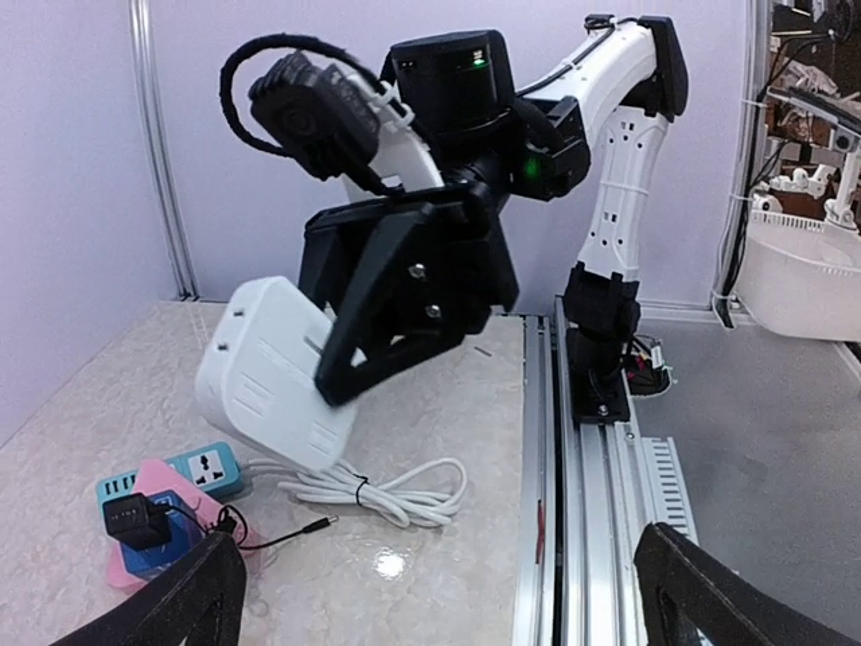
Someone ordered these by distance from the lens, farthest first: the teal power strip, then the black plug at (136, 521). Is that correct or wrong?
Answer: correct
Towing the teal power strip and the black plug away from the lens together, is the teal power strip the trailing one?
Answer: no
